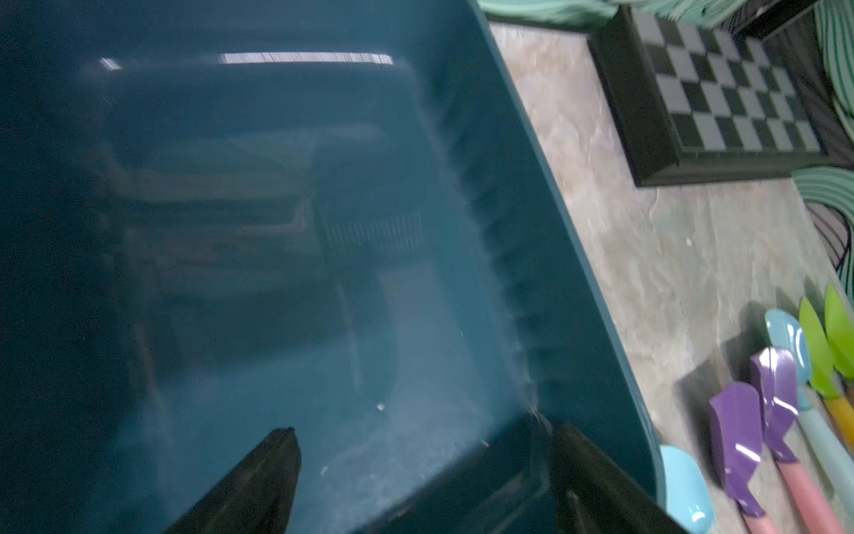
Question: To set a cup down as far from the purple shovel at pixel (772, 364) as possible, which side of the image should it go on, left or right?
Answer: Left

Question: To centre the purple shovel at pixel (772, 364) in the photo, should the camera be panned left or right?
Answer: Right

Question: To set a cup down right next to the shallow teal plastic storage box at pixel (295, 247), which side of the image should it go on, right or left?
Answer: Left

